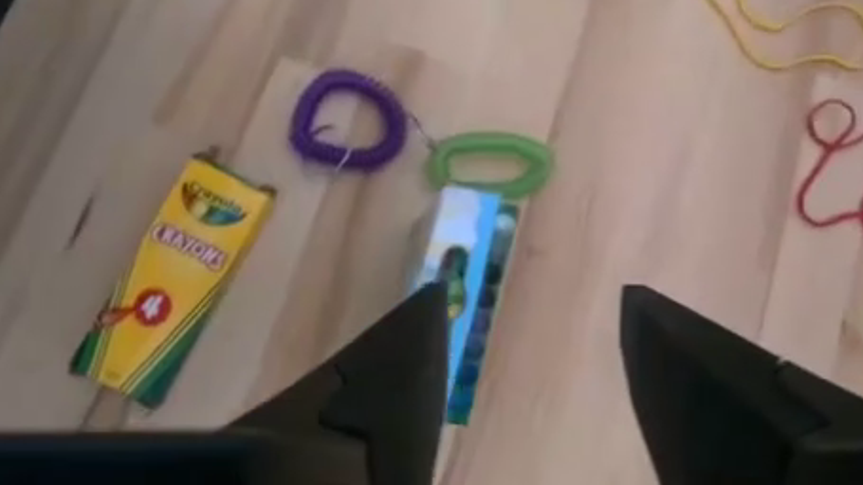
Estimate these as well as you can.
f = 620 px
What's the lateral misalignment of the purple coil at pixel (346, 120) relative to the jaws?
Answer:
75 mm left
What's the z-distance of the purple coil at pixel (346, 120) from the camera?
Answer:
289 mm
